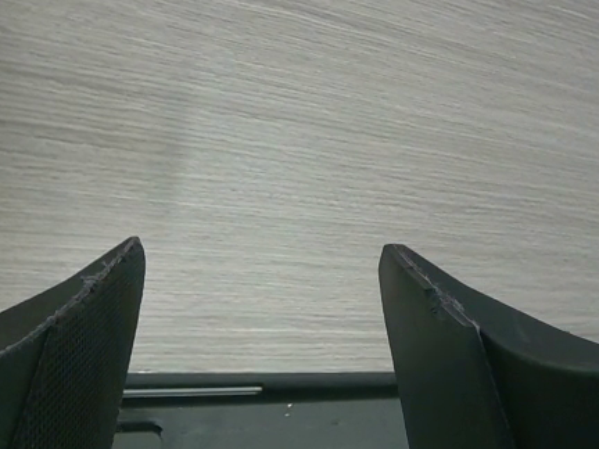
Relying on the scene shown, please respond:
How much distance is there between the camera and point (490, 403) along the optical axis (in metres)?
0.08

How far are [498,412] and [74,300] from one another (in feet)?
0.24

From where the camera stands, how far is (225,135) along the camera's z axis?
0.31 meters

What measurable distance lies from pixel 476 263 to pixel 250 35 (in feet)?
0.78

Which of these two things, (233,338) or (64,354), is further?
(233,338)

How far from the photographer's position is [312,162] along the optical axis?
1.109ft

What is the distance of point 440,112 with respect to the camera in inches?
14.50

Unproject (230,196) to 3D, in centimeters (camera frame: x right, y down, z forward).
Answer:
(-4.1, -1.7, 32.1)

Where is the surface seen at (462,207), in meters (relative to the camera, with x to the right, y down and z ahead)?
(0.116, -0.013, 0.394)

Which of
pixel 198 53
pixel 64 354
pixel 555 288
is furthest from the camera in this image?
pixel 555 288

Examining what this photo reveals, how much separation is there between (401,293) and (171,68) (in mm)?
212

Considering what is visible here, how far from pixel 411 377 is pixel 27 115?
0.23 metres

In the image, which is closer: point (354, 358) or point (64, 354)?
point (64, 354)

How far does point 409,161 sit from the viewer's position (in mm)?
367

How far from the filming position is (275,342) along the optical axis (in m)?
0.36

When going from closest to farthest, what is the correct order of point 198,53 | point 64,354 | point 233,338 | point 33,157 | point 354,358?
point 64,354 → point 33,157 → point 198,53 → point 233,338 → point 354,358

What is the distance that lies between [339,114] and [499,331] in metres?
0.27

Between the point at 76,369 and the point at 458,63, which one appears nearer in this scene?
the point at 76,369

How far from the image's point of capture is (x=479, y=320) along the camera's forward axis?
9.3 cm

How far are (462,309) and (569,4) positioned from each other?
38.4 cm

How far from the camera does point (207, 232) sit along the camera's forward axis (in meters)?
0.32

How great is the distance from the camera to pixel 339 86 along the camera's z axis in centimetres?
33.3

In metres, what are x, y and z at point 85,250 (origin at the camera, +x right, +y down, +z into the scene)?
(-0.117, 0.014, 0.294)
